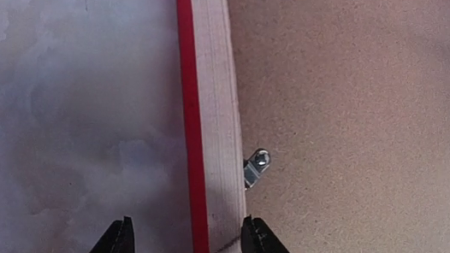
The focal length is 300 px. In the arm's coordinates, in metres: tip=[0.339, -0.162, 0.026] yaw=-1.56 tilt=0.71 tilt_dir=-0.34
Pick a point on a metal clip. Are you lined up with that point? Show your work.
Metal clip: pixel (257, 163)
Where the gripper would land, going straight down: (173, 219)
Offset right in the picture: about 0.031 m
Offset up in the picture: about 0.022 m
Picture right, in the arm's axes = (cos(yaw), sin(yaw)) = (cos(-1.56), sin(-1.56)) = (0.011, -1.000)
Picture up, in the arm's axes = (-sin(yaw), cos(yaw)) = (1.000, 0.011)
Move = offset right * picture right + offset up * picture up = 0.031 * (0.011, -1.000) + 0.022 * (1.000, 0.011) = (0.022, -0.031) m
Target = tip + move = (0.339, -0.162) + (0.022, -0.031) = (0.361, -0.193) m
Distance to move = sqrt(0.022^2 + (-0.031)^2) = 0.038 m
Lined up (within 0.02 m)? 0.038 >= 0.02, so no
